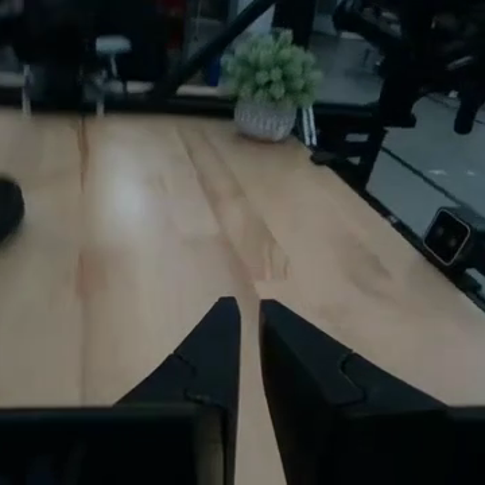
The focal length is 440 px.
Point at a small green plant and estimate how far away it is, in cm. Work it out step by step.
Location: (271, 74)
Opposite edges: (222, 69), (317, 69)
Size in the image = 317 - 222 = 95 px
Actual size ≈ 13.6 cm
Depth = focal length · actual size / size in the image = 440 · 13.6 / 95 = 63.0 cm
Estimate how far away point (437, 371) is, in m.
0.312
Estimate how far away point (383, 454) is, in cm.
4.8
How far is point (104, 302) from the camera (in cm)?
33.1
